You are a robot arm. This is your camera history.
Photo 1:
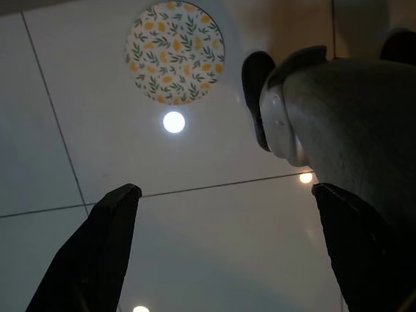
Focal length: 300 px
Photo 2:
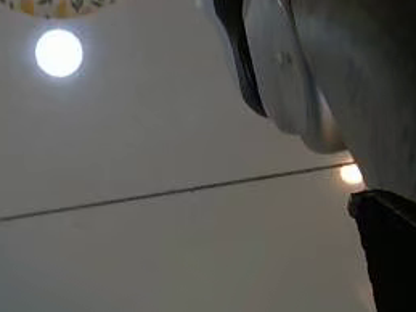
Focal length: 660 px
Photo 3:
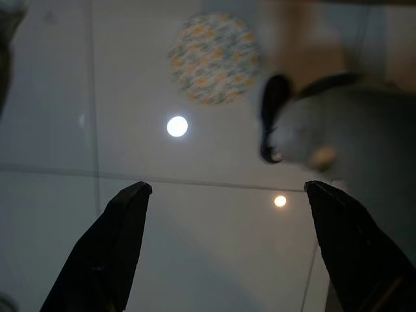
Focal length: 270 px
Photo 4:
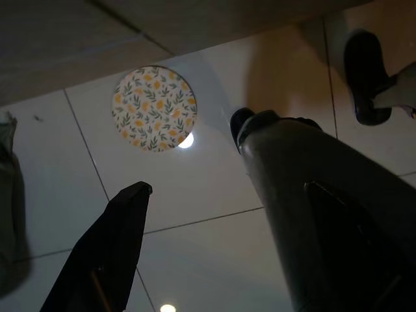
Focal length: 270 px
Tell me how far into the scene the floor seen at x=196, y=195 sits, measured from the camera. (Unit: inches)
I'd estimate 26.5 in.
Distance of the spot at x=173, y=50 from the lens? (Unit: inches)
The depth is 19.1 in.
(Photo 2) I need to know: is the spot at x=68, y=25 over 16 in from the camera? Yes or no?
Yes
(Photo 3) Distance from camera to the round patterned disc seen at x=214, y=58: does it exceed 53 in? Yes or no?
No
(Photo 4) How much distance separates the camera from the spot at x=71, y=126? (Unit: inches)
Depth: 24.5 in.
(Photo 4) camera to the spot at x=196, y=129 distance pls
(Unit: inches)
The spot at x=196, y=129 sits about 24.6 in away.
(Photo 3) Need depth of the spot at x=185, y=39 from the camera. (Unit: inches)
Depth: 22.9 in.
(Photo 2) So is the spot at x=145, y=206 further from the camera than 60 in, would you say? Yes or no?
No
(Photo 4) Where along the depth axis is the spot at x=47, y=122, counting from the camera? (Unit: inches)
Its depth is about 24.5 in.
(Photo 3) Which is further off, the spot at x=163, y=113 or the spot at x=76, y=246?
It's the spot at x=163, y=113.
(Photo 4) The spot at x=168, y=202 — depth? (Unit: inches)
26.7 in or so.
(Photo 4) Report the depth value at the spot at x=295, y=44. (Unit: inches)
It's roughly 22.3 in from the lens.
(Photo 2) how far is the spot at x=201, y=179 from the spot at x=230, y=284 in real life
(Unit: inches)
It's about 5.0 in.
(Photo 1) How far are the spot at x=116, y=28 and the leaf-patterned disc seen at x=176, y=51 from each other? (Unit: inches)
It comes to 4.8 in.
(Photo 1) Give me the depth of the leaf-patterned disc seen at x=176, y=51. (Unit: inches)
Depth: 23.0 in.
